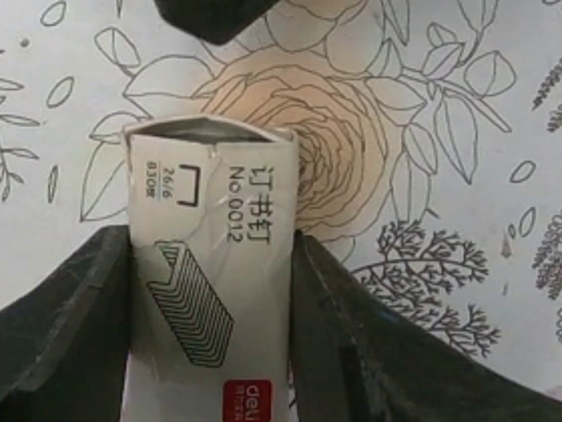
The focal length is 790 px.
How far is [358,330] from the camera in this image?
96 mm

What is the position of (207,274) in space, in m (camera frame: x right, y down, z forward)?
(-0.013, 0.011, 0.135)

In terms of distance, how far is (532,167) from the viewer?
6.30 inches

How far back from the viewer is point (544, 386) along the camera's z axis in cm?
17.0

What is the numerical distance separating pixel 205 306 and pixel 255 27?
55mm

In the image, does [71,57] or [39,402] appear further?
[71,57]

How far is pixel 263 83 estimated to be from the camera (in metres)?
0.15

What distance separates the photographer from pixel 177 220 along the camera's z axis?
13.3 cm

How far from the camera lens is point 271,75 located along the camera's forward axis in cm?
15.4

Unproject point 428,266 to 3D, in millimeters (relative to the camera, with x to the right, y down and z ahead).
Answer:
(30, 11, 164)

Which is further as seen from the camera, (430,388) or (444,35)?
(444,35)

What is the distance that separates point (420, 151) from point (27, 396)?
0.10 metres

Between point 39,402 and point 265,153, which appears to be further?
point 265,153

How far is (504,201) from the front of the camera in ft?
0.53

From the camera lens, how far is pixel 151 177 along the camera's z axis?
0.433 ft

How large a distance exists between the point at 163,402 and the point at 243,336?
0.02 meters

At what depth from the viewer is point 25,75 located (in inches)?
6.02

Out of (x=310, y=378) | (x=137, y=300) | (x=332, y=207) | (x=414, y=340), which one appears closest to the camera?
(x=414, y=340)

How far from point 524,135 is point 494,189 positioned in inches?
0.48

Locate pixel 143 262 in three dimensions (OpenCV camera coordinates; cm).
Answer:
(-2.4, 0.9, 13.6)

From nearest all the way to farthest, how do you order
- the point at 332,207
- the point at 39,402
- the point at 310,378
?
the point at 39,402
the point at 310,378
the point at 332,207

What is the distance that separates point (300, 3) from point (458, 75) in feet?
0.11
